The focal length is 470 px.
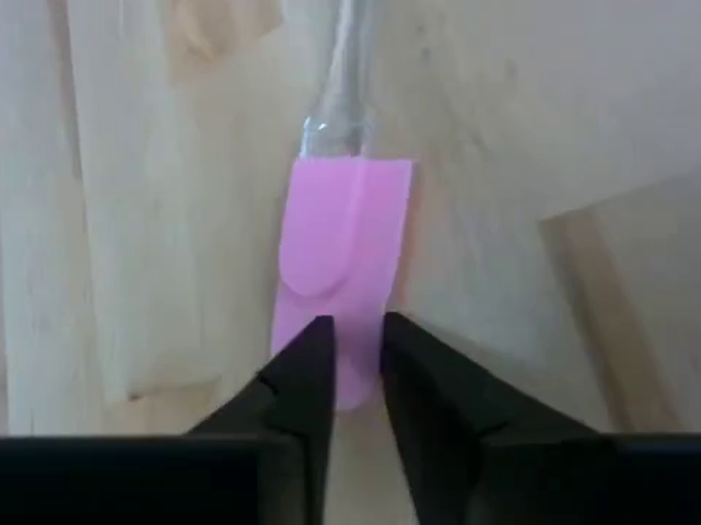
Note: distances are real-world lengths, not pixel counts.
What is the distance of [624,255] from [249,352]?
67 mm

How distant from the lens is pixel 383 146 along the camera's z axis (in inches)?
3.41

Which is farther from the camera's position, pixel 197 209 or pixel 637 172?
pixel 197 209

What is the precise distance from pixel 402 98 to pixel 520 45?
2.1cm

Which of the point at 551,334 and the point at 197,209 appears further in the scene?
the point at 197,209

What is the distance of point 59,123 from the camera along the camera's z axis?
0.409 ft

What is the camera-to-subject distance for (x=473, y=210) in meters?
0.08

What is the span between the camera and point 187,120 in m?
0.10

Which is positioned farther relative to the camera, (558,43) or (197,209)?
(197,209)

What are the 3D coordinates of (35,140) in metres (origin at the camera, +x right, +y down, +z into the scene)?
(-0.089, -0.034, 0.128)

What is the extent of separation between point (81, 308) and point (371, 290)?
2.88 inches

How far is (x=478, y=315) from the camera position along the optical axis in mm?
79

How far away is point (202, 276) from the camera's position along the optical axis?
0.324 feet

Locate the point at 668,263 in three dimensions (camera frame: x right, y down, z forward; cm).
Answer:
(4.7, 0.0, 7.3)

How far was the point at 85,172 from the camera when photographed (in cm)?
11.8

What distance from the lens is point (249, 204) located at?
0.316 feet

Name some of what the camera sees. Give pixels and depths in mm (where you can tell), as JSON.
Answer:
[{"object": "pink spatula blade", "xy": [342, 232], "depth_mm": 89}, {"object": "clear handle", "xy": [348, 73]}]

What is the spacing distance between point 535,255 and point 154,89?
0.09 meters
